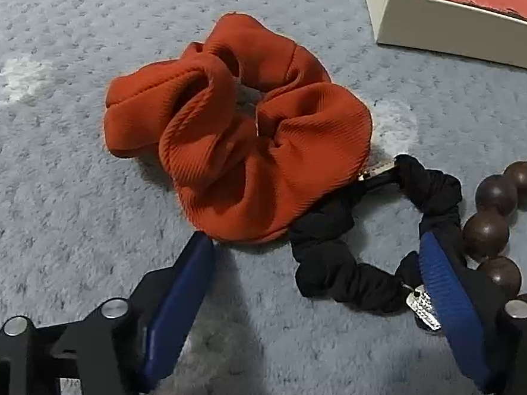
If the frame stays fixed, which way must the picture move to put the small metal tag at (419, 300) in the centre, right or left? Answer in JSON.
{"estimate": "left"}
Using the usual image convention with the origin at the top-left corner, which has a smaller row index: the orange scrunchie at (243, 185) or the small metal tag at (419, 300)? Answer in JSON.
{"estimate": "the orange scrunchie"}
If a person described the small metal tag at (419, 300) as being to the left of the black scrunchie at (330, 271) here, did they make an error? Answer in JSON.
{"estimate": "yes"}
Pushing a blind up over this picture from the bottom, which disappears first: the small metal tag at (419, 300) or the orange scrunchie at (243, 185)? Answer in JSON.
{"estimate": "the small metal tag"}
